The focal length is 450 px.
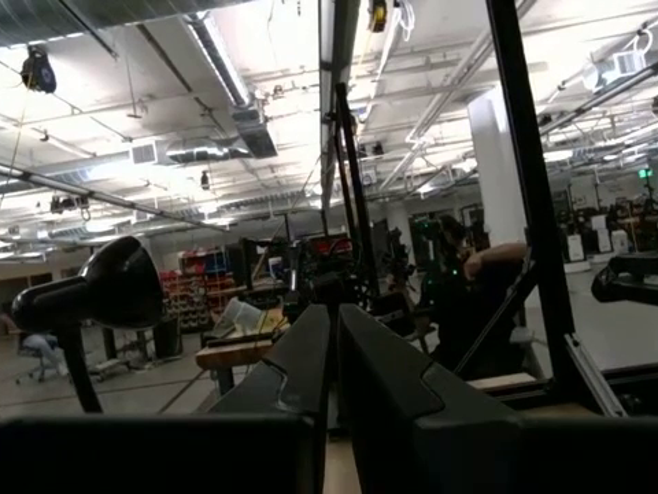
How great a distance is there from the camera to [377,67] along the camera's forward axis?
424.2 centimetres

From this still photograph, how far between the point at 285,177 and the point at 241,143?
815 millimetres

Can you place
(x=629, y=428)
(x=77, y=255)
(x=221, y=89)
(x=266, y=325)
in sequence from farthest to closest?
(x=77, y=255) > (x=221, y=89) > (x=266, y=325) > (x=629, y=428)

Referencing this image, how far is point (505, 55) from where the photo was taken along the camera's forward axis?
0.768 meters

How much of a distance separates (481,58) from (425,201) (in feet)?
6.659

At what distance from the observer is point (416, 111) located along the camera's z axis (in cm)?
538.9

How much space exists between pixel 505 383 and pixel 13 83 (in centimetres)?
434.5

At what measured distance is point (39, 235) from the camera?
5.351 meters

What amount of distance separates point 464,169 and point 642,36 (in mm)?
2172

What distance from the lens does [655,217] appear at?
5576 millimetres

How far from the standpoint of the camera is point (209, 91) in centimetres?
434.1

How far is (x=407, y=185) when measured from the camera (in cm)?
591.2

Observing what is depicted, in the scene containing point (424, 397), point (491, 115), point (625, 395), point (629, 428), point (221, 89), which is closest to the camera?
point (629, 428)

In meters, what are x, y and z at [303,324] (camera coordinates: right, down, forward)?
(-0.005, 0.016, 0.091)

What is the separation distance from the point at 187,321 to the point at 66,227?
1.985 metres

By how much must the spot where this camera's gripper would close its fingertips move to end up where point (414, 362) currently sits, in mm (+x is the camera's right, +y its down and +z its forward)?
(11, -1, -35)

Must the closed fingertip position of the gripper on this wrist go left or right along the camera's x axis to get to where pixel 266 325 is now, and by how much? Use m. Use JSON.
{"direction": "left", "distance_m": 0.309}

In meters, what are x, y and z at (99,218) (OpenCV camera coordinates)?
(-3.029, -0.370, 5.652)

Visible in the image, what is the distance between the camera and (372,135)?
5.708m

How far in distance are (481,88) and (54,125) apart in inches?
177.92

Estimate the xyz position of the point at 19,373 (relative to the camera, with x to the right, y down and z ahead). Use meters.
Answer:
(-3.596, 1.477, 4.885)

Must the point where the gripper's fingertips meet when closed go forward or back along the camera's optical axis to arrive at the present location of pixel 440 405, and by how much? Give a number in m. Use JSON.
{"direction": "back", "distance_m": 0.049}

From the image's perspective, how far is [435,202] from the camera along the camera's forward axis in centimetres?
596.0

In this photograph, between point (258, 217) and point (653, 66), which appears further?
point (258, 217)

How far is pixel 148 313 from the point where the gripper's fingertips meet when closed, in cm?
51.1

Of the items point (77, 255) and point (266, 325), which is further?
point (77, 255)
